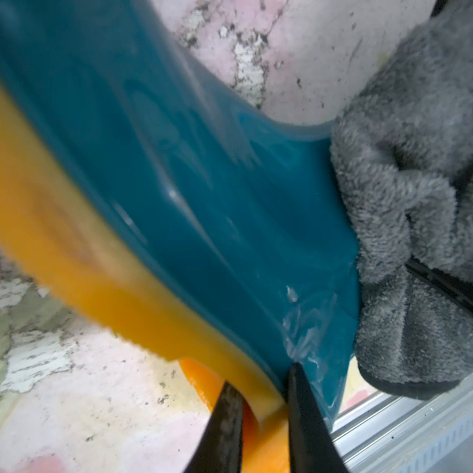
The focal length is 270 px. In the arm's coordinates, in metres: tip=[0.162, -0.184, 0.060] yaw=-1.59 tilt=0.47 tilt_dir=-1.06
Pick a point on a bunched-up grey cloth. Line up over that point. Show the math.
Bunched-up grey cloth: pixel (436, 172)
Where the gripper would land: (224, 308)
Error right in the picture: about 0.077 m
Error up in the picture: about 0.067 m
Picture right, in the arm's axes = (cos(yaw), sin(yaw)) = (cos(-1.59), sin(-1.59)) = (-0.019, -1.000)
Picture up, in the arm's axes = (-sin(yaw), cos(yaw)) = (1.000, -0.019)
Move = error right * picture right + error up * picture up = 0.077 * (-0.019, -1.000) + 0.067 * (1.000, -0.019) = (0.066, -0.078) m
New position = tip + move = (0.162, -0.184) + (0.066, -0.078) = (0.228, -0.262) m
Distance to move = sqrt(0.066^2 + (-0.078)^2) = 0.102 m
Already lined up (within 0.02 m)? 0.102 >= 0.02, so no
